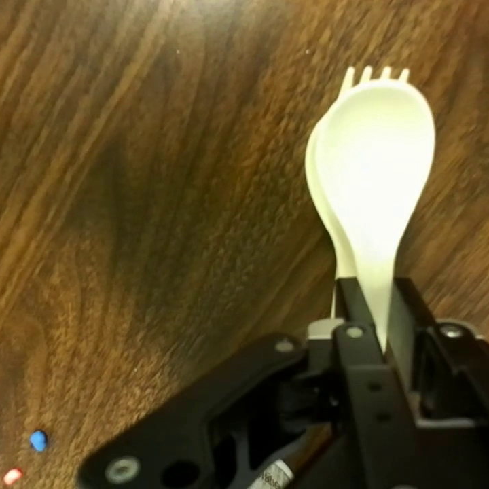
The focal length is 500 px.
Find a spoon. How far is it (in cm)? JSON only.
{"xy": [376, 156], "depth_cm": 16.1}
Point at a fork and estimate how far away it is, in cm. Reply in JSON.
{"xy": [350, 80], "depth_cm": 17.0}
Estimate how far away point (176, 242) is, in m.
0.199
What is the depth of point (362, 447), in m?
0.079
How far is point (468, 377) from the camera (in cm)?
10.1
